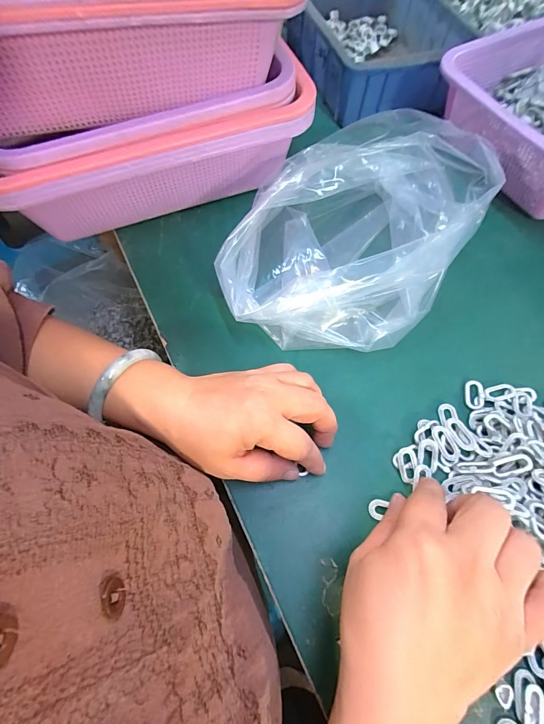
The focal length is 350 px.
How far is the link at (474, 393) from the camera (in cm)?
29.1
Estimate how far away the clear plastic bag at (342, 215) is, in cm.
30.3
